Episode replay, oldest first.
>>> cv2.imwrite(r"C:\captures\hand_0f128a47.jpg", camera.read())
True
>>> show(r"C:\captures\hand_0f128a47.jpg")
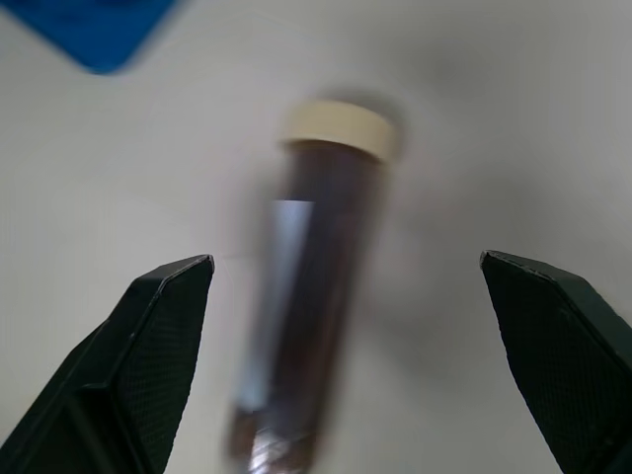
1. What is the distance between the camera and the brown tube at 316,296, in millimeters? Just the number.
116
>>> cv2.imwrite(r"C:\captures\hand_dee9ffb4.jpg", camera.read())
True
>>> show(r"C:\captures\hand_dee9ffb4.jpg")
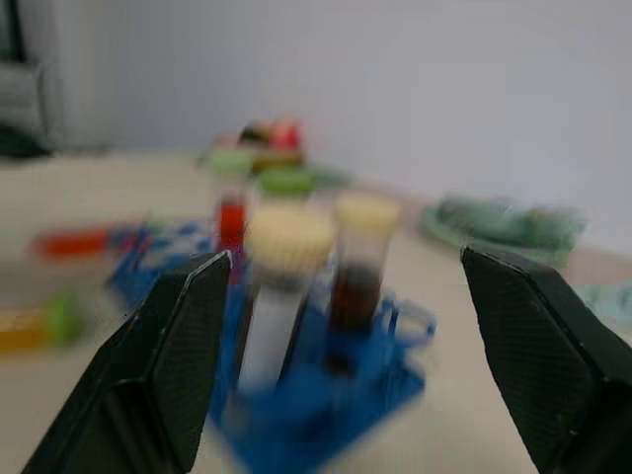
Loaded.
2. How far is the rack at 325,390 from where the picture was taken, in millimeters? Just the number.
166
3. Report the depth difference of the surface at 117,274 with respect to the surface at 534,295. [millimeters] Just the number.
248
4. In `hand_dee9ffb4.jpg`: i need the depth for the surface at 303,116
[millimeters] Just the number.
836
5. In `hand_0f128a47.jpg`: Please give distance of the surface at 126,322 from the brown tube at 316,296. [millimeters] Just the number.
61
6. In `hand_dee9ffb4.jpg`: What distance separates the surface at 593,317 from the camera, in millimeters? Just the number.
65
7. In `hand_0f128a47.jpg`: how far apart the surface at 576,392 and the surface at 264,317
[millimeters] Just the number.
89
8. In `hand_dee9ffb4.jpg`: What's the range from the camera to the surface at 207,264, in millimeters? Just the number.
85
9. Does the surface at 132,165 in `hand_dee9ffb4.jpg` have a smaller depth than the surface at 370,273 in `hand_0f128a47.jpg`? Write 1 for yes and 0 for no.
0
